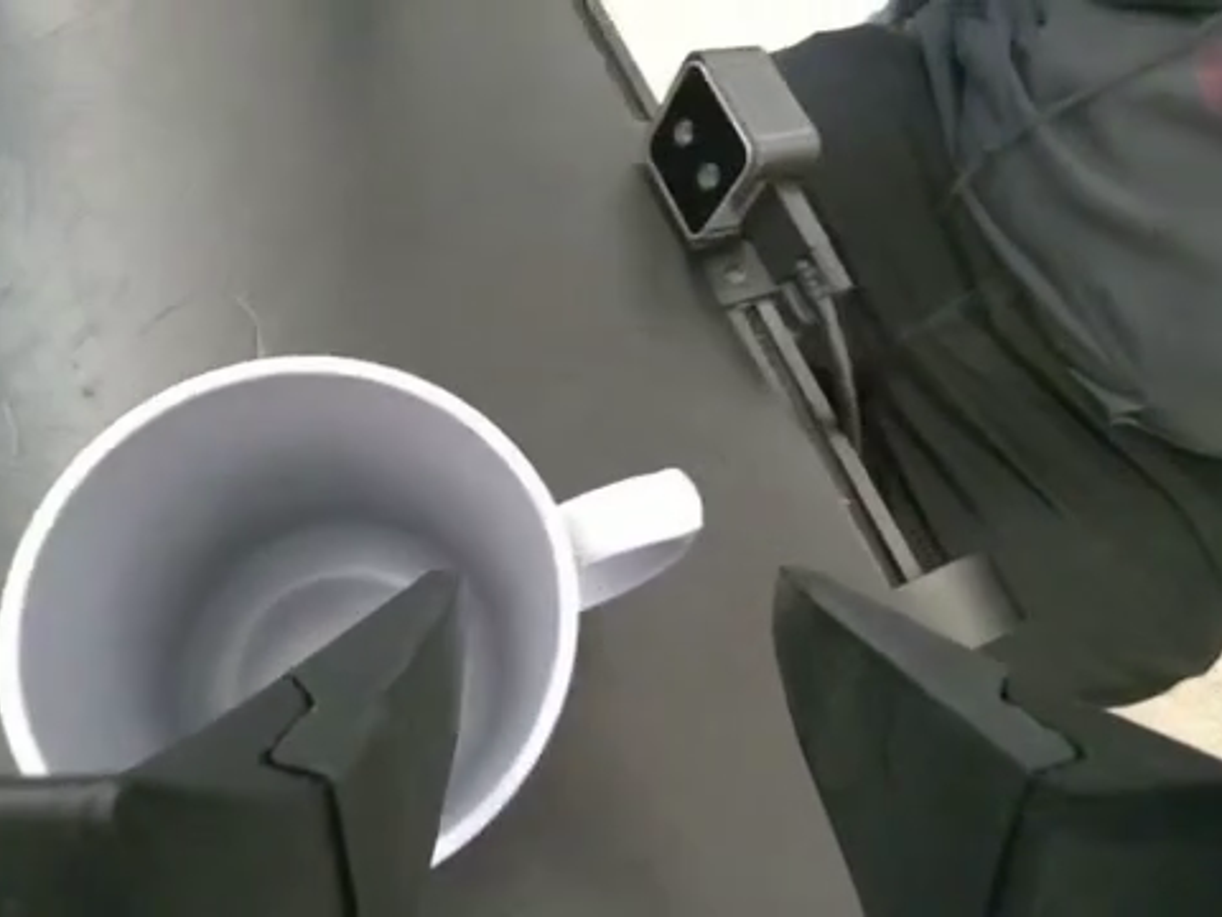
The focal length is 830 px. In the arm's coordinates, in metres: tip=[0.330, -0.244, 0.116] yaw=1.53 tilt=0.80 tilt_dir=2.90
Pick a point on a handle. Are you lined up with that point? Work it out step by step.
Handle: pixel (635, 518)
Spot straight below the gripper: (589, 644)
Gap right in the image ~ 0.012 m
Gap up in the image ~ 0.027 m
Image right, in the arm's axes = (cos(yaw), sin(yaw)) = (cos(1.53), sin(1.53)) = (0.041, 0.999)
Image up, in the arm's axes = (-sin(yaw), cos(yaw)) = (-0.999, 0.041)
Move = gap right * image right + gap up * image up = 0.012 * (0.041, 0.999) + 0.027 * (-0.999, 0.041) = (-0.026, 0.013) m
New position = tip + move = (0.330, -0.244) + (-0.026, 0.013) = (0.304, -0.231) m
Length of the move = sqrt((-0.026)**2 + 0.013**2) = 0.029 m
Lined up (within 0.02 m)? 0.029 >= 0.02, so no
